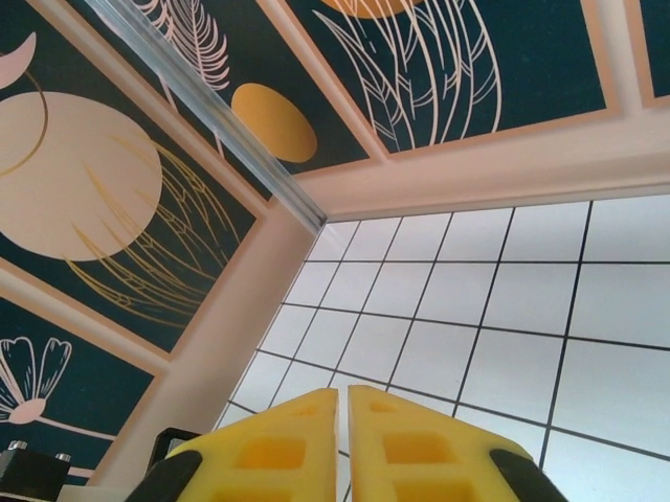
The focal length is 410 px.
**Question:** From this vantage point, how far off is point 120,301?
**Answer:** 667 mm

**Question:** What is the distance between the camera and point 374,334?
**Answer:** 618 mm

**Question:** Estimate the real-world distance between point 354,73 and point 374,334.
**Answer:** 376 mm

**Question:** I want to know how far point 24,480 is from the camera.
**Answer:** 146 mm

